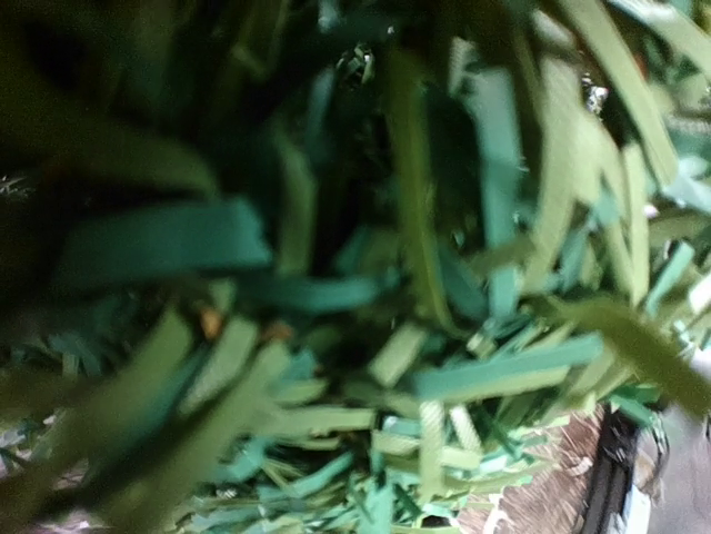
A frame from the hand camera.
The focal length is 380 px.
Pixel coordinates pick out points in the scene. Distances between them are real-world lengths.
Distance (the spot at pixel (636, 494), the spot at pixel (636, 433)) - 12.7cm
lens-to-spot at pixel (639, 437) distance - 45.2cm
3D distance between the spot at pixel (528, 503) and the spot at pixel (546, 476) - 5.4cm
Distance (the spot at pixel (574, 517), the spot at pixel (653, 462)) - 22.0cm
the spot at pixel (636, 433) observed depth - 45.8cm
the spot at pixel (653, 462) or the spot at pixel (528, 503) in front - the spot at pixel (528, 503)
